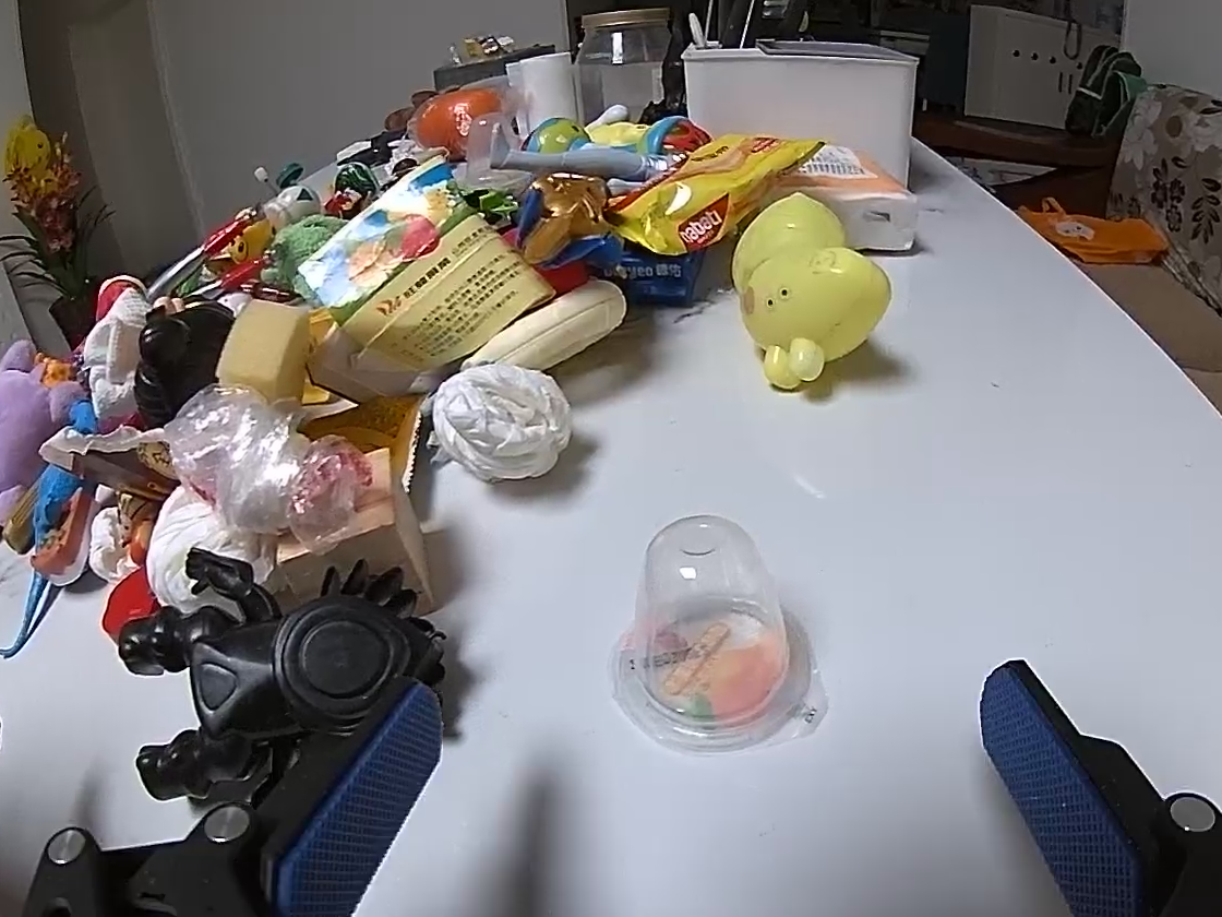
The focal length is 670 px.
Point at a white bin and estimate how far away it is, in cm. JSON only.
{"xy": [804, 106], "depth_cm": 39.4}
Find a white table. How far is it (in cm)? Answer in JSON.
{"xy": [1033, 499], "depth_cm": 20.0}
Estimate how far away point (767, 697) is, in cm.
14.7
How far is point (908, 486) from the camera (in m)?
0.208
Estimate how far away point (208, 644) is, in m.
0.120
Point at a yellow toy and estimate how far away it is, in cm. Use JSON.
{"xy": [810, 281], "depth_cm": 22.0}
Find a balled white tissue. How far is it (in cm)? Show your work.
Pixel: (504, 423)
Opposite edges: (495, 363), (508, 481)
Apparent span = sqrt((508 - 495)^2 + (481 - 363)^2) = 119 px
Real span: about 3.6 cm
Depth = focal length * real span / apparent span = 670 * 3.6 / 119 = 20.3 cm
